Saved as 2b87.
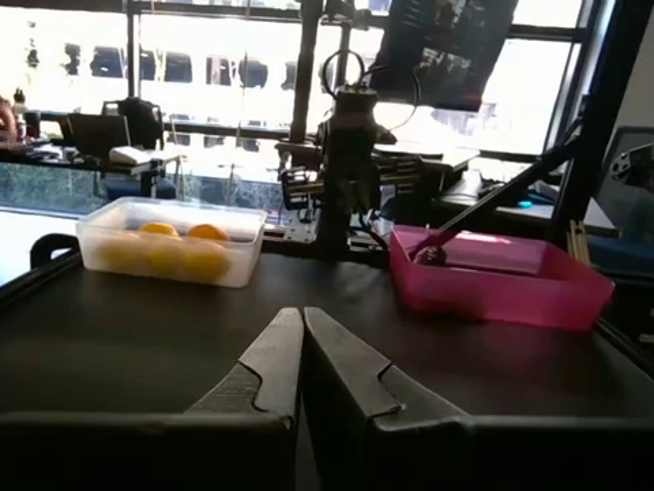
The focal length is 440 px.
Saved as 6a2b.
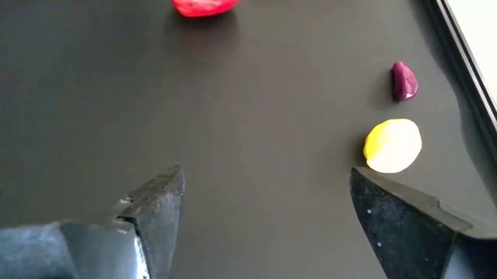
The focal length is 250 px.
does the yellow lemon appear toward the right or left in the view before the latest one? left
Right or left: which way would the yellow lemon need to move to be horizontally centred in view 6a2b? left
